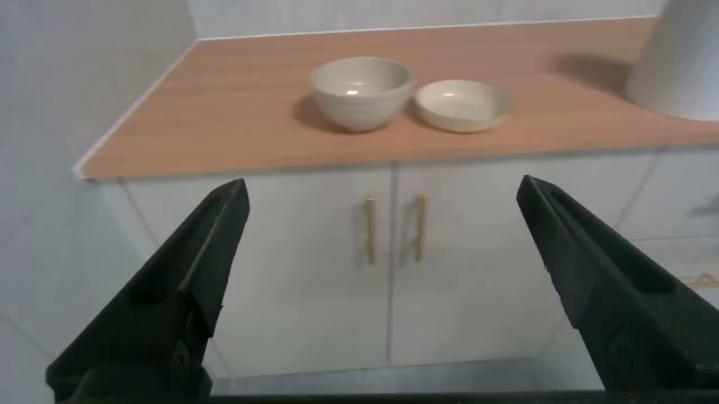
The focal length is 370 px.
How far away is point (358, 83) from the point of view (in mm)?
560

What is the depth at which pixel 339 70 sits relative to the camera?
545 millimetres

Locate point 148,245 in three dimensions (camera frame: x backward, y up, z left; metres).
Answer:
(-0.581, -0.065, 0.335)

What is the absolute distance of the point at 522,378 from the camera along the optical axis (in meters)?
0.976

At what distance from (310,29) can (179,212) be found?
23.75 inches

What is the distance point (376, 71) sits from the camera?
55.5 cm

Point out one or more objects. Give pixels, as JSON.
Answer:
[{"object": "shallow cream dish", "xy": [461, 106]}, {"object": "cream bowl", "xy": [360, 91]}]

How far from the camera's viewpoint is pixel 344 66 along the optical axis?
0.547 m

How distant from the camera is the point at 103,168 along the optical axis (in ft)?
1.524

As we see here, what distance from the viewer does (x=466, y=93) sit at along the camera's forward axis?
0.580m

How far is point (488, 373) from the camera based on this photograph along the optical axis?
99.0cm

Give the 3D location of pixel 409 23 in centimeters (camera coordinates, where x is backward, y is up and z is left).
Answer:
(-91.8, 45.5, -12.6)
